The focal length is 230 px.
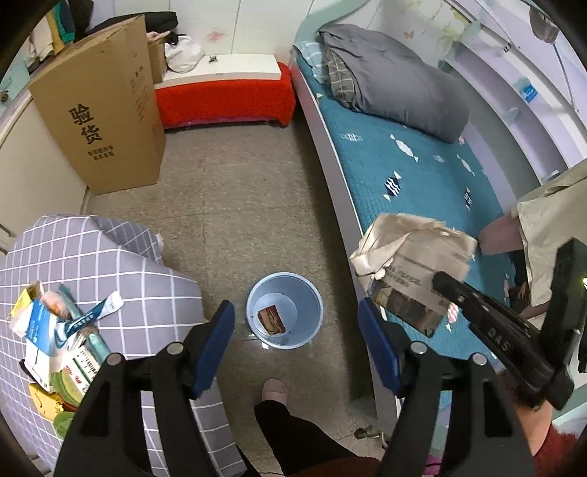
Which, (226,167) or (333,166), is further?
(226,167)

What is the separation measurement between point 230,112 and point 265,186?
1.624 ft

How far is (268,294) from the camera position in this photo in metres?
0.871

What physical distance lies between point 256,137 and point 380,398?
1416mm

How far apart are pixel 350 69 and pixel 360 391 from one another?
142.8 cm

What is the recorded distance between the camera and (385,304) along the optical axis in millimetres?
234

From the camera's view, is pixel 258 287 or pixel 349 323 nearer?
pixel 258 287

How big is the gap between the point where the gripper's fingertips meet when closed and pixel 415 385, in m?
0.086

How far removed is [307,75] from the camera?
3.072ft

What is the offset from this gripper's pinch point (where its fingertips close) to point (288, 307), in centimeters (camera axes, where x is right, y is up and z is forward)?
(-2.9, -21.1, 74.3)

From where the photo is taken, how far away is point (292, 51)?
1.018 metres

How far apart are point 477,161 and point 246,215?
1.532 meters

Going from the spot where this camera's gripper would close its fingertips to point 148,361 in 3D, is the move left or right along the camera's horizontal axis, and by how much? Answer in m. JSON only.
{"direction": "left", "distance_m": 0.059}

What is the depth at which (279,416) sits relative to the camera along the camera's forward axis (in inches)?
21.94

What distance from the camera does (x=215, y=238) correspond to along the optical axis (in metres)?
0.968

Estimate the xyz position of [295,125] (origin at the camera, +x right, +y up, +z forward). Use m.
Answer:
(0.002, 0.782, 1.329)

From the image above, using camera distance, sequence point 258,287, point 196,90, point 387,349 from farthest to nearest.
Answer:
point 196,90 → point 258,287 → point 387,349

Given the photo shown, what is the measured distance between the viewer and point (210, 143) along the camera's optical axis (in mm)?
1140

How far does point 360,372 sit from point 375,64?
1.392 m

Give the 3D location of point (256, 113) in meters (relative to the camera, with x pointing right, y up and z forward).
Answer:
(-0.224, 0.756, 1.128)

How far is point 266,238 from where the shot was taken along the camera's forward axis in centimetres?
102.4

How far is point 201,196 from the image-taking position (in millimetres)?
1024

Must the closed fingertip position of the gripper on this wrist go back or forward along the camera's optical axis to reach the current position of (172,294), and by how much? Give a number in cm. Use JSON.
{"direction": "forward", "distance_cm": 10.1}

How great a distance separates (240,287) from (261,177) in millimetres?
579

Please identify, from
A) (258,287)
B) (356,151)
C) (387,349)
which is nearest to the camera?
(387,349)

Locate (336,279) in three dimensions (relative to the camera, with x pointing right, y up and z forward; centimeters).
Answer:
(18.9, -15.9, 102.5)

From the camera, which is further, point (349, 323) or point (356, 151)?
point (349, 323)
